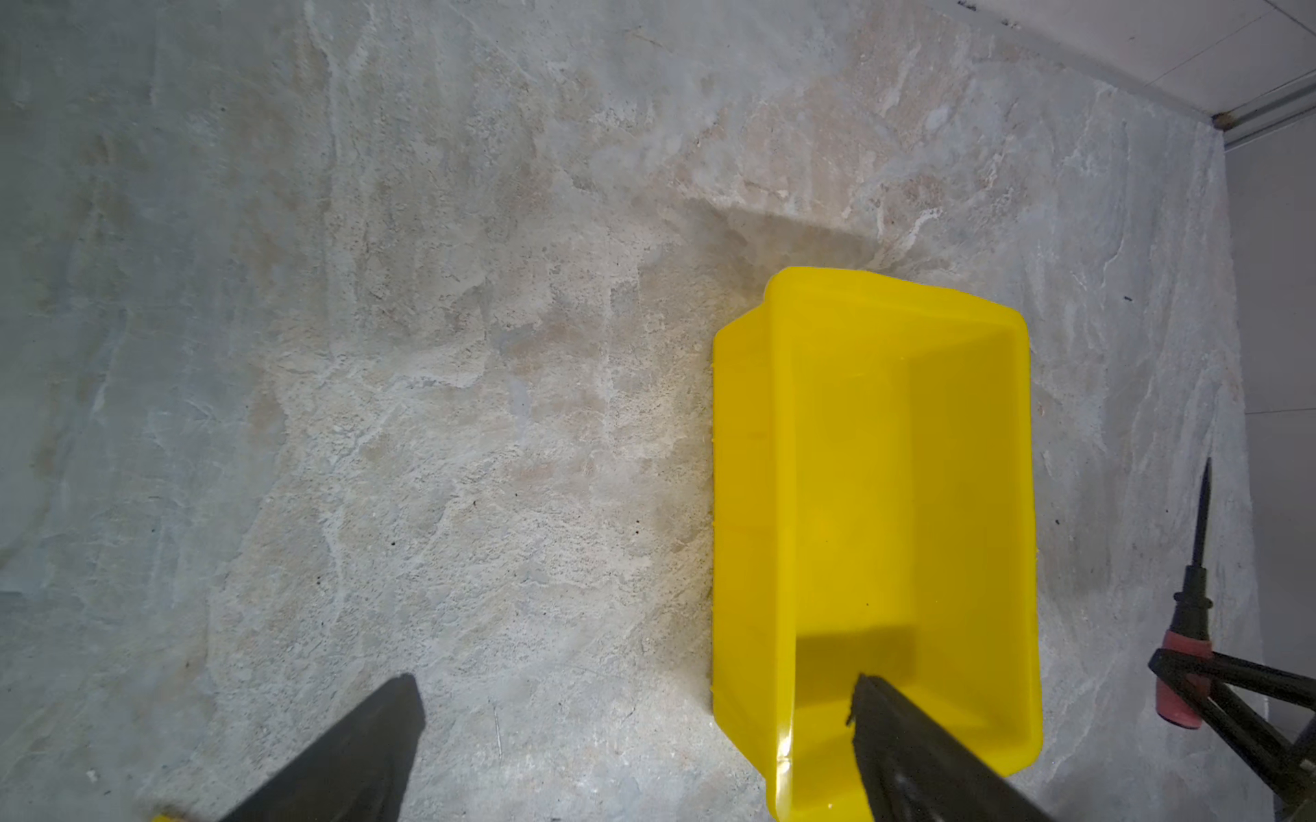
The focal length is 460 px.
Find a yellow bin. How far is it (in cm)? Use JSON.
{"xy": [874, 538], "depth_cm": 31.6}
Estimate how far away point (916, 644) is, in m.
0.321
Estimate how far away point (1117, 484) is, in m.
0.418
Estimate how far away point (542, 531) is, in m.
0.246
